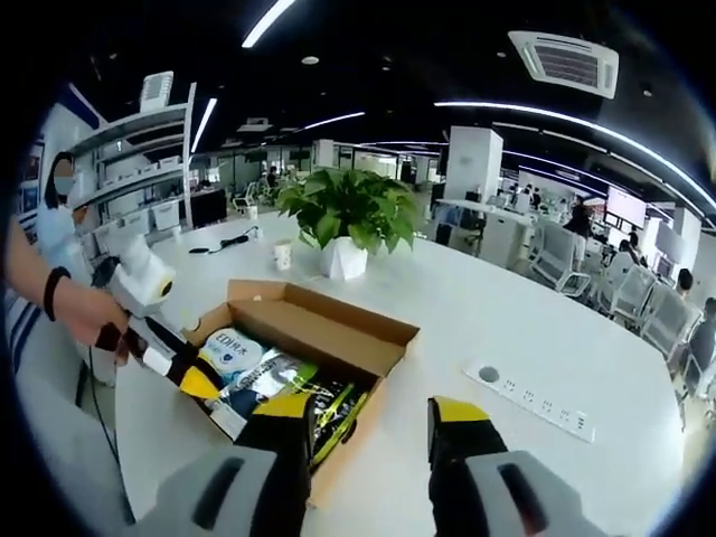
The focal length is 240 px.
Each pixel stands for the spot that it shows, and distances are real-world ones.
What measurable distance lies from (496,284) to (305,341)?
0.631 meters

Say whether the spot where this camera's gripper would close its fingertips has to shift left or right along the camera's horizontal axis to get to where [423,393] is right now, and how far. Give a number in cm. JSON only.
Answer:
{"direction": "right", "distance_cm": 6.9}

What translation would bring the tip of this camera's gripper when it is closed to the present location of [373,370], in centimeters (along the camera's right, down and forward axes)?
(-0.8, 3.8, 12.4)

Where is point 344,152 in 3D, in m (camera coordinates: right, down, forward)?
(-0.736, -3.799, 5.820)

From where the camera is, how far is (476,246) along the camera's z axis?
369.8cm

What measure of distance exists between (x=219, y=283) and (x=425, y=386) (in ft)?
1.959

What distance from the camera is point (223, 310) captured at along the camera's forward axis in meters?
0.337

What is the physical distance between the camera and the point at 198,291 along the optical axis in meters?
0.533

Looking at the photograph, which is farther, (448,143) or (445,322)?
(448,143)

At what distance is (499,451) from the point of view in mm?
50

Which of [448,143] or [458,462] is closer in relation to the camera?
[458,462]

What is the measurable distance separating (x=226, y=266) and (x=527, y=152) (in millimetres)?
6842

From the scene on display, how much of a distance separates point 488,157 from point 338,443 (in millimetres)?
5638

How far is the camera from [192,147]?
153.50 inches

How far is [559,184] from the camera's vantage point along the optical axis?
13.822 ft

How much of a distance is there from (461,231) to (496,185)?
2.027 metres

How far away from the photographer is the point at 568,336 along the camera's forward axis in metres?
0.442

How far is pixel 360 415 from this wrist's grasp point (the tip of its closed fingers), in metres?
0.099

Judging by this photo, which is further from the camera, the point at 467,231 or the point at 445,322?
the point at 467,231

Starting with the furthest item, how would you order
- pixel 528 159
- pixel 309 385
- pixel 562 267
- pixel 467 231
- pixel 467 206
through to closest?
pixel 528 159 > pixel 467 231 > pixel 467 206 > pixel 562 267 > pixel 309 385

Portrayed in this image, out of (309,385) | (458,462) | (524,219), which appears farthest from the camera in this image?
(524,219)

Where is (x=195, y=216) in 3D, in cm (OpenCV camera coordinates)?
(-181.4, -73.7, 186.0)

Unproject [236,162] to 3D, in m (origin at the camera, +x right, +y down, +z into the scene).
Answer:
(-3.542, -3.311, 4.858)

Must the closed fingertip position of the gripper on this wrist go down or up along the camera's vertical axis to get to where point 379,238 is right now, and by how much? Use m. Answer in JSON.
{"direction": "up", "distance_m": 0.176}

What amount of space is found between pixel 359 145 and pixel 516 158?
4430 millimetres

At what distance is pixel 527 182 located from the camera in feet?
16.046

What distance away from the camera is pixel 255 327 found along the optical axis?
324 mm
